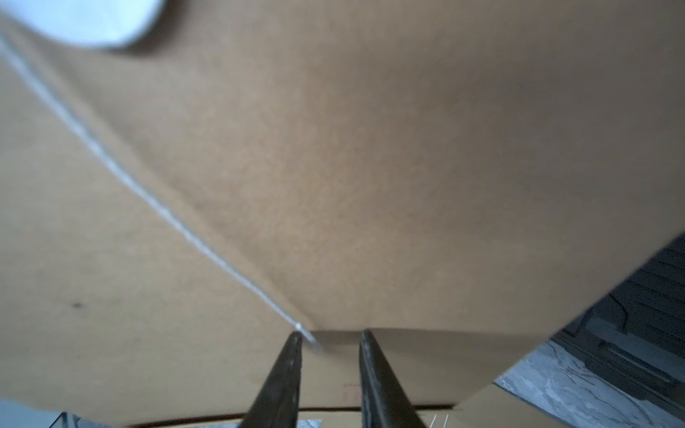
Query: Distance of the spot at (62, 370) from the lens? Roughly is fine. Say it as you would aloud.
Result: Eleven centimetres
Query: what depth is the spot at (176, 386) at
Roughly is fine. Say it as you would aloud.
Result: Thirteen centimetres
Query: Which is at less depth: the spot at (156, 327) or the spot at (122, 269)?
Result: The spot at (122, 269)
